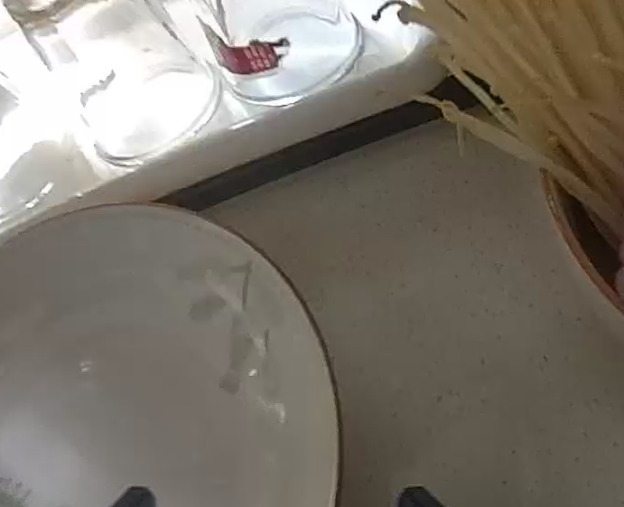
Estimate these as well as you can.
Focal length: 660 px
further back: the spot at [5, 70] or the spot at [553, 468]:
the spot at [5, 70]
the spot at [383, 211] depth value:
24.1 cm
measured depth of the spot at [586, 393]:
18.9 cm
the spot at [157, 403] camera distance:
22.5 cm
viewer distance to the spot at [447, 364]:
20.7 cm
